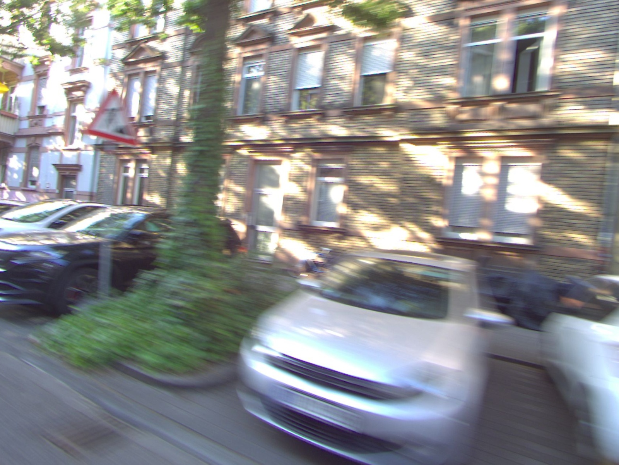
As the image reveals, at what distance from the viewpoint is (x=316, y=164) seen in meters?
12.1

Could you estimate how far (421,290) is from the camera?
17.5 feet

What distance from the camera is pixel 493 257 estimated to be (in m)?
9.42

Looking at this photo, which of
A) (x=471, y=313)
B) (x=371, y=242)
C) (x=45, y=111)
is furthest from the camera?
(x=45, y=111)

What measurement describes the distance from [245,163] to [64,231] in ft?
25.6

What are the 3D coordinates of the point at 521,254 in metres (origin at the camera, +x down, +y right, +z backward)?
(0.50, 5.01, -9.12)

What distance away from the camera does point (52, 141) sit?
1880 centimetres

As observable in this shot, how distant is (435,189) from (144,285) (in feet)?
25.7

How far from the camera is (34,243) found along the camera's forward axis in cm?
487

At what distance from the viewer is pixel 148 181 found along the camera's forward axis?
15311 mm

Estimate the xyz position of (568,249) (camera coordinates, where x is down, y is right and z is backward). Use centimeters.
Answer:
(36, 581, -866)

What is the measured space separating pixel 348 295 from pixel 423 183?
6.71 metres

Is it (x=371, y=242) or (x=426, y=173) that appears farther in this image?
(x=371, y=242)

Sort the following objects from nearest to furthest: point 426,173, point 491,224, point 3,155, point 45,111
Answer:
1. point 491,224
2. point 426,173
3. point 45,111
4. point 3,155

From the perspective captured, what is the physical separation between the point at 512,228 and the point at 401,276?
22.4 feet

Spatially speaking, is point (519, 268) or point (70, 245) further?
point (519, 268)

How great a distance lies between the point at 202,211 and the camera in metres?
4.65

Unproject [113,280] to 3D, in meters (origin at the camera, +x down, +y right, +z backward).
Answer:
(0.66, -2.83, -5.42)

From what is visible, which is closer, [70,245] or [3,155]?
[70,245]

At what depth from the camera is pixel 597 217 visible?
27.8 ft

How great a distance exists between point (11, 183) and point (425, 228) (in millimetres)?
22228

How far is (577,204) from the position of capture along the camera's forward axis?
8648 mm

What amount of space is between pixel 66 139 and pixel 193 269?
1793 centimetres
